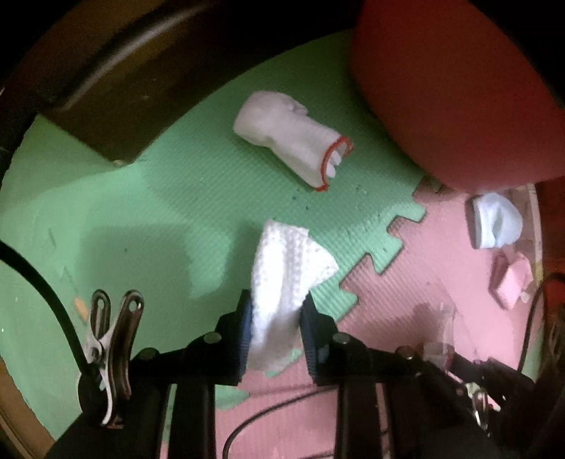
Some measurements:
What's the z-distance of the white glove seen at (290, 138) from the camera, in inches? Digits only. 4.4
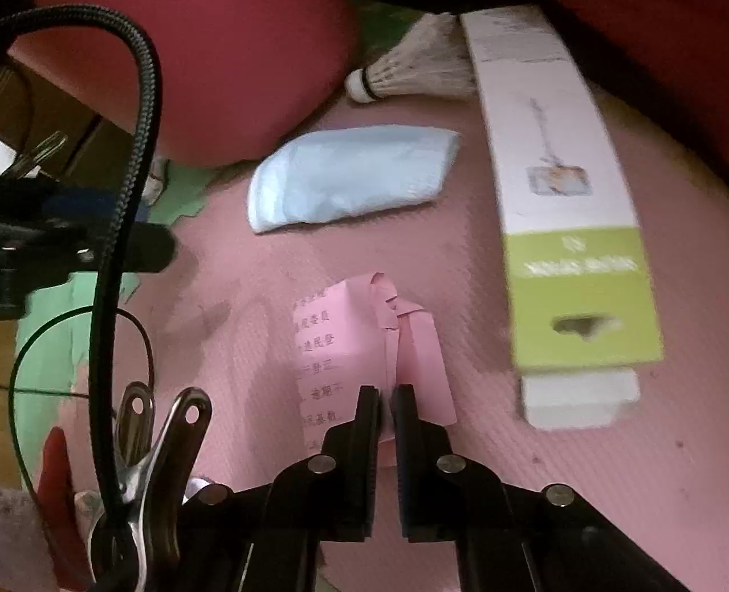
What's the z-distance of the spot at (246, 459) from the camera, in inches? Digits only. 6.1
